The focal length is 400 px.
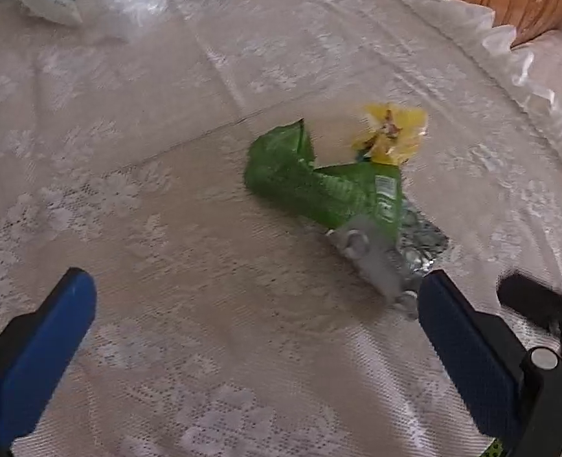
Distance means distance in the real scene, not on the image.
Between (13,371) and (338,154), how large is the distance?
25.8 centimetres

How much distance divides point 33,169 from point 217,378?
179 mm

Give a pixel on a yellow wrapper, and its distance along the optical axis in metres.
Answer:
(392,133), 0.260 metres

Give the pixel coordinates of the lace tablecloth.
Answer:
(146, 395)

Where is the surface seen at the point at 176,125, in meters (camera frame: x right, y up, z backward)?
(-0.074, 0.072, -0.269)

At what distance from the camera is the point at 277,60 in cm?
32.1

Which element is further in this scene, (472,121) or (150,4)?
(472,121)

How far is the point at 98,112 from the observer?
26.0 cm

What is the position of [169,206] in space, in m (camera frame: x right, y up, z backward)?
(-0.070, 0.013, -0.242)

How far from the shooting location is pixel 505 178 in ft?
1.04

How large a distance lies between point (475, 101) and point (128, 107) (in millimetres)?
325

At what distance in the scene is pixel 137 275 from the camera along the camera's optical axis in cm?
21.9

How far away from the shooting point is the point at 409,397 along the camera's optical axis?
0.724 feet

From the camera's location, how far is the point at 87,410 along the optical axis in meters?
0.18

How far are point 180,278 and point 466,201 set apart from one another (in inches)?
8.75

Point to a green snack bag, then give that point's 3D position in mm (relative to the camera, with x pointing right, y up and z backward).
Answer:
(320,188), at (23, 23, -231)

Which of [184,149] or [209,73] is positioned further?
[209,73]

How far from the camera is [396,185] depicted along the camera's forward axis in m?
0.24

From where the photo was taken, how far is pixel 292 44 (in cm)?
33.6
